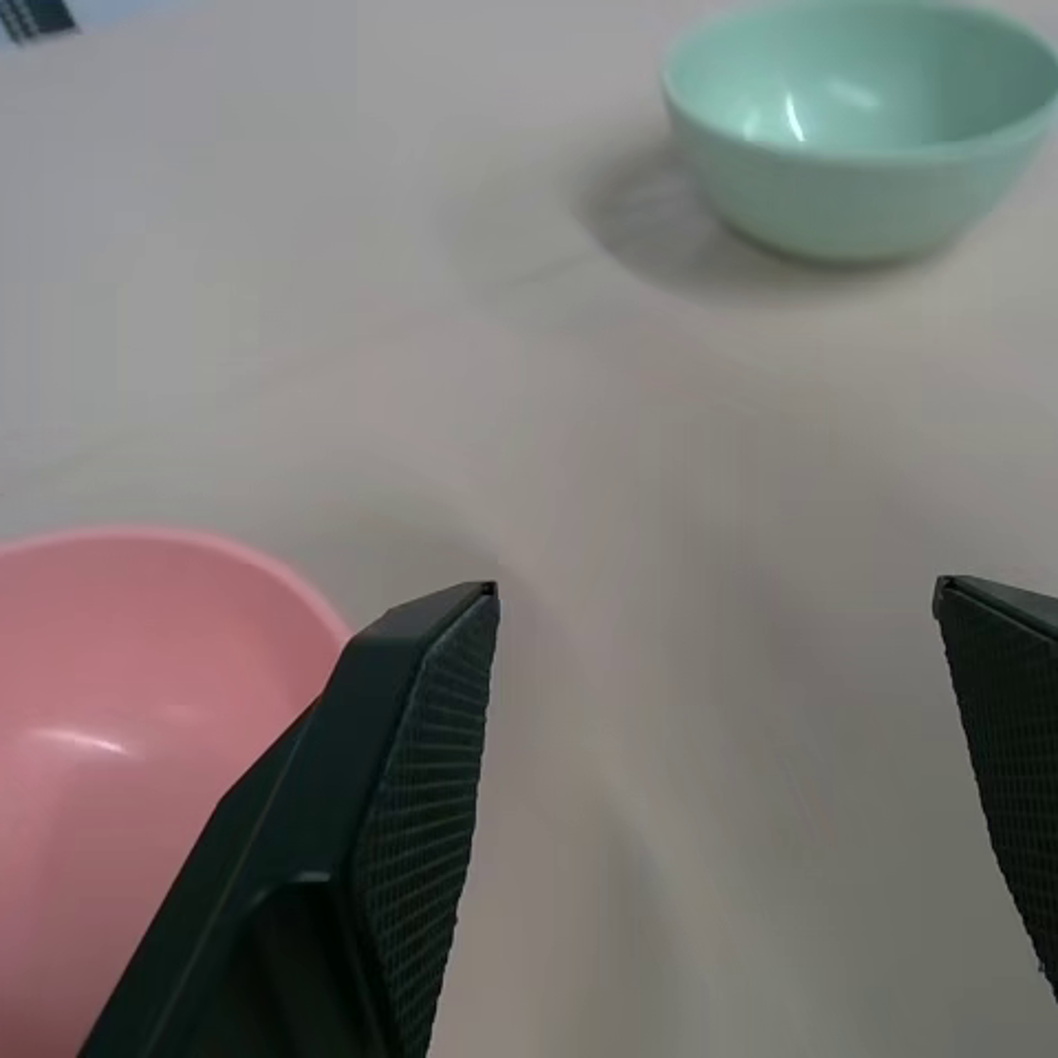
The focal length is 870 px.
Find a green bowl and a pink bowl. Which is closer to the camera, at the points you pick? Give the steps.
Green bowl: at (867, 120), depth ≈ 33.7 cm
Pink bowl: at (100, 759), depth ≈ 19.0 cm
Compare the depths: 19.0 < 33.7
Closer: pink bowl
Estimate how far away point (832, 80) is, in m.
0.338
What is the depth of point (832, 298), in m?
0.292
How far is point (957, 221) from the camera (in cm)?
28.1
